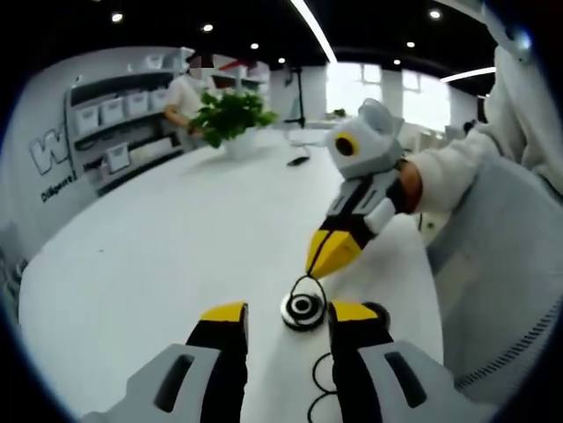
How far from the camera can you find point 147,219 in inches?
14.11

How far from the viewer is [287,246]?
0.268 m

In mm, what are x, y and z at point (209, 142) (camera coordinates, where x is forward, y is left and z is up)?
(677, 306, 297)

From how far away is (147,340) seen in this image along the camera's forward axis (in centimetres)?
13.0

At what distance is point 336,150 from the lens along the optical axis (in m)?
0.195

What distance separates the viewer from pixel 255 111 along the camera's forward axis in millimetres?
628

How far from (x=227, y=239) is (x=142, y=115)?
2.121 meters

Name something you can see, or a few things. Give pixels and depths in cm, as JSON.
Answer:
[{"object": "person", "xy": [185, 92], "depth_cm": 110.5}, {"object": "potted plant", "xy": [231, 115], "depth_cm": 61.3}, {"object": "wheel", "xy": [303, 310], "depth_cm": 15.7}]

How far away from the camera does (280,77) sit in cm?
417.9

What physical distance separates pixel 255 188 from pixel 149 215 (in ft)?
0.935

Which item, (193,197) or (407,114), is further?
(407,114)

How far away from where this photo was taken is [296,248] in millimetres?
261

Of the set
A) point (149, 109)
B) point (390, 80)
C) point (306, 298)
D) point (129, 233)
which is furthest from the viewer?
point (390, 80)

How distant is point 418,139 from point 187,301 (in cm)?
489.7

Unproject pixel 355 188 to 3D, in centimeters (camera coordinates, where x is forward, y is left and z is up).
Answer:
(19.8, -8.0, 3.1)

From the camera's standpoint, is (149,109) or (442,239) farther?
(149,109)

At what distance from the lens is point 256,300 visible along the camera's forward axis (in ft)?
0.623

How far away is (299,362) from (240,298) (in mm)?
98
